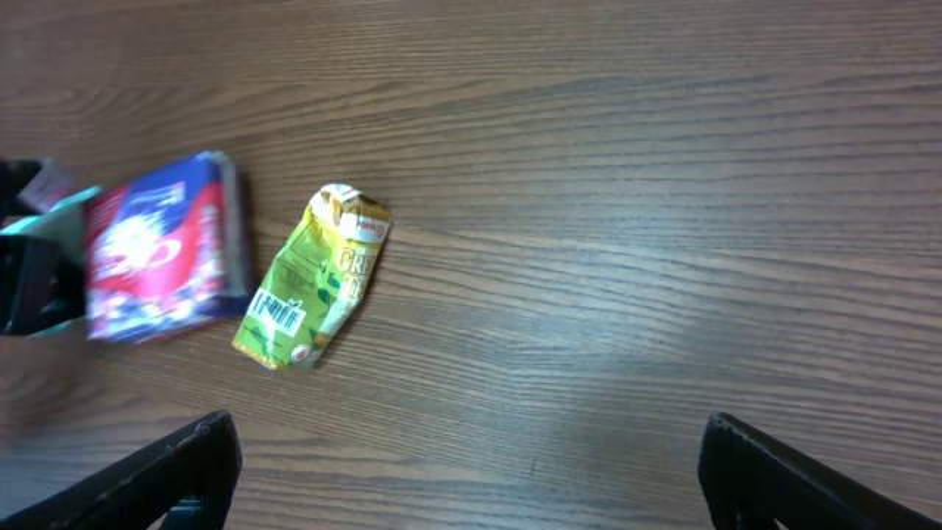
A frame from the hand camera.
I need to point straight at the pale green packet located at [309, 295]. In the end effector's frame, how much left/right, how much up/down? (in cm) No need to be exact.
Left 11 centimetres, down 9 centimetres

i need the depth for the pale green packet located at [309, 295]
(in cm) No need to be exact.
33 centimetres

